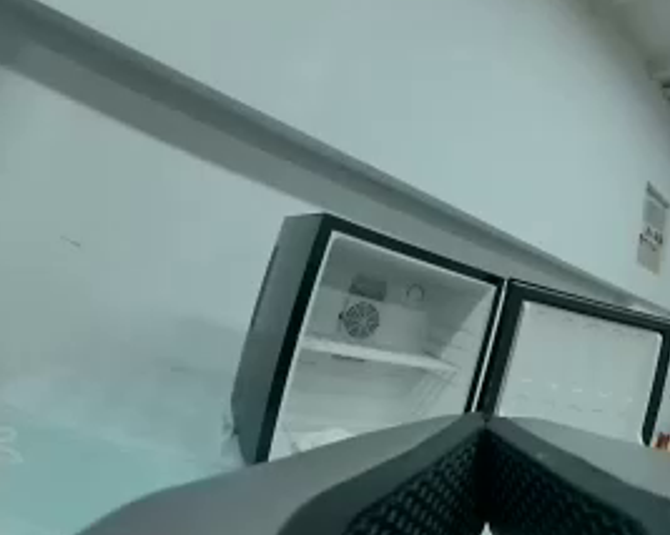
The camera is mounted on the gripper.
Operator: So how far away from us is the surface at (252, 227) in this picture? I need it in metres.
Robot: About 1.23m
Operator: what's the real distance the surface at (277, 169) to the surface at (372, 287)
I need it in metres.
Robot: About 0.56m
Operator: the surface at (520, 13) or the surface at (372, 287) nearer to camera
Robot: The surface at (372, 287)
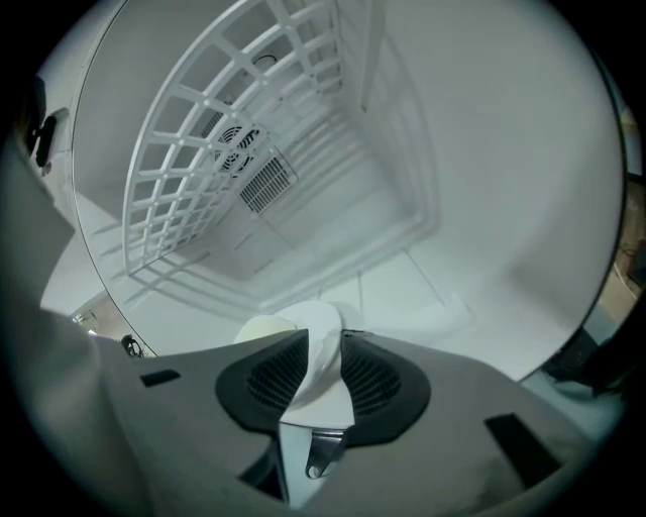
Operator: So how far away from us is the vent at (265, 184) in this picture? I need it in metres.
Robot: About 0.22m
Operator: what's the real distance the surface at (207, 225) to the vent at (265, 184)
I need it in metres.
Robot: About 0.16m
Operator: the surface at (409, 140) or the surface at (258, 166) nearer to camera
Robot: The surface at (409, 140)
